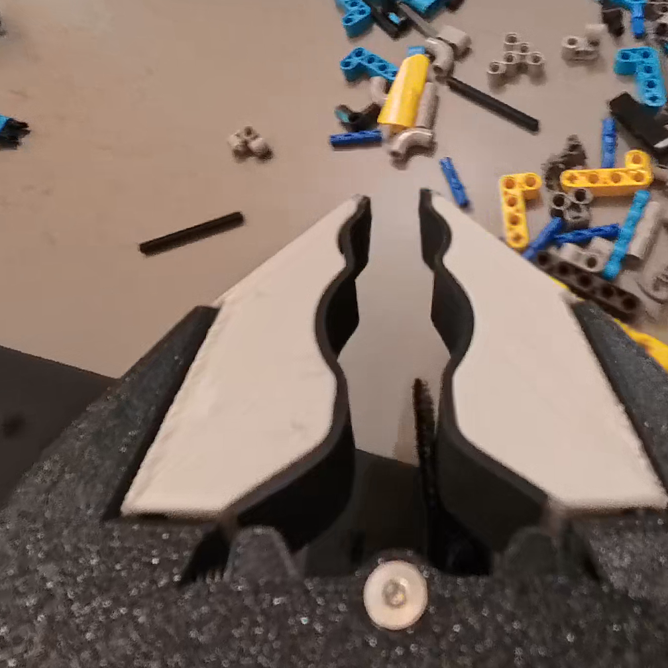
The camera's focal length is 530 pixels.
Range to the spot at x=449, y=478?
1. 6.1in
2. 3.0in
2
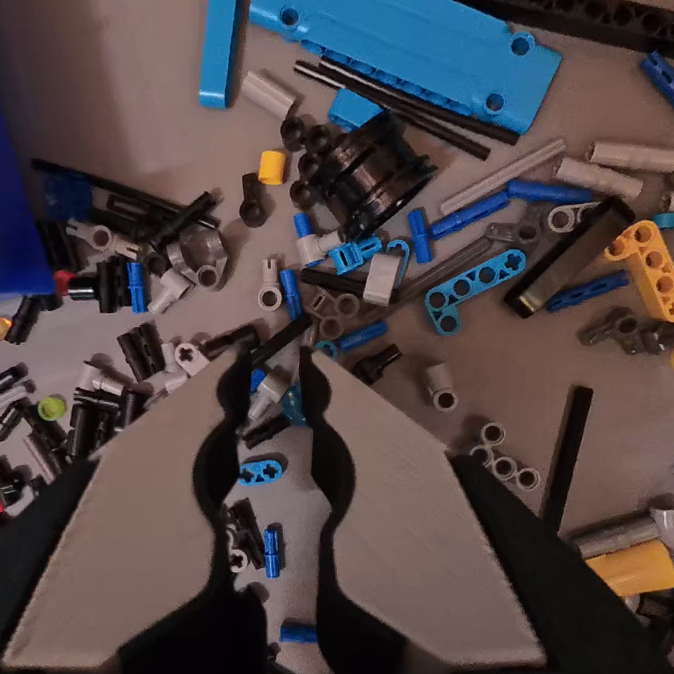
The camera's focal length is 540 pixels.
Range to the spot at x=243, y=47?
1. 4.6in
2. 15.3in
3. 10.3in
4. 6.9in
4
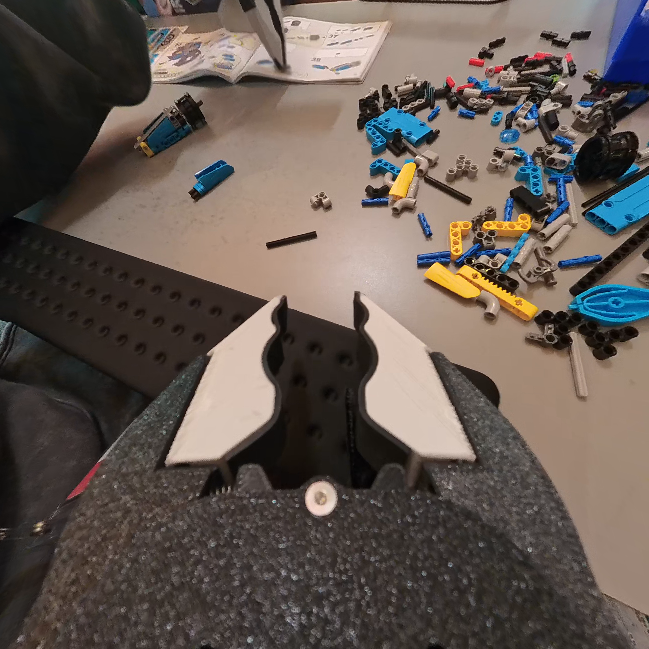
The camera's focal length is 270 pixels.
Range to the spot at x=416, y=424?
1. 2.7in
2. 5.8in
1
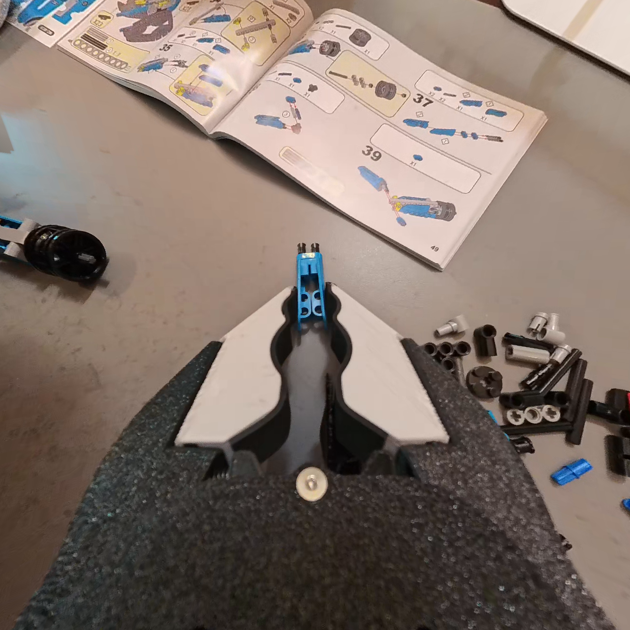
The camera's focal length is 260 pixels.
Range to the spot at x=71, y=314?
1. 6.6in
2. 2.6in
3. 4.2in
1
